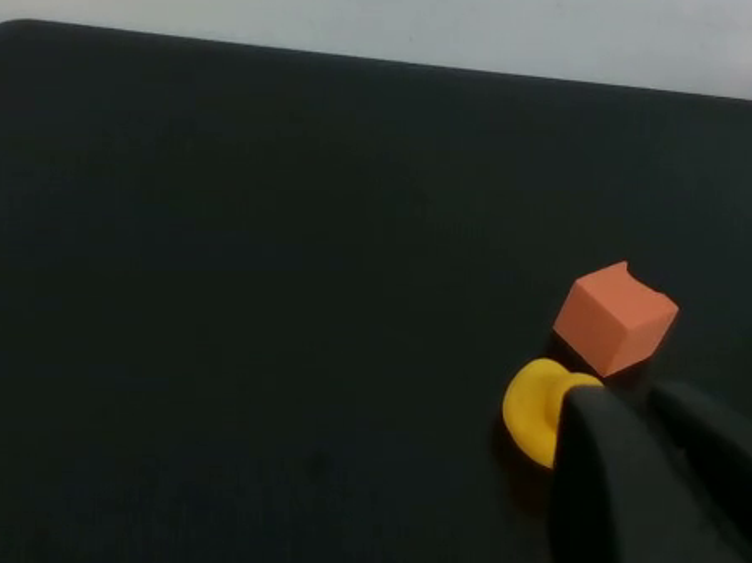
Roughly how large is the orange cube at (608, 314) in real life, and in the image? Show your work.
True size ≈ 5.2 cm
Edges: (573, 285), (652, 351)
Apparent size = sqrt((652 - 573)^2 + (351 - 285)^2) = 103 px
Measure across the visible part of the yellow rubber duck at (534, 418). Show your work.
True size ≈ 4.3 cm
Edges: (518, 446), (564, 368)
Apparent size = sqrt((564 - 518)^2 + (446 - 368)^2) = 91 px
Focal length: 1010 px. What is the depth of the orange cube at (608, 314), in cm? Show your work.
Distance from the camera = focal length * true size / apparent size = 1010 * 5.2 / 103 = 51.0 cm
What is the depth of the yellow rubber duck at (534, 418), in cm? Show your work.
Distance from the camera = focal length * true size / apparent size = 1010 * 4.3 / 91 = 47.7 cm
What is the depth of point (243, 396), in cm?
47.8
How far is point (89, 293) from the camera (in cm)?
51.8
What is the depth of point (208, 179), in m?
0.60
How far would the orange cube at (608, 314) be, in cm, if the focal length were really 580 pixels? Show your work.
Distance from the camera = focal length * true size / apparent size = 580 * 5.2 / 103 = 29.3 cm
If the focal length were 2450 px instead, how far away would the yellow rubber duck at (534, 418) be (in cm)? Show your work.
Distance from the camera = focal length * true size / apparent size = 2450 * 4.3 / 91 = 115.8 cm
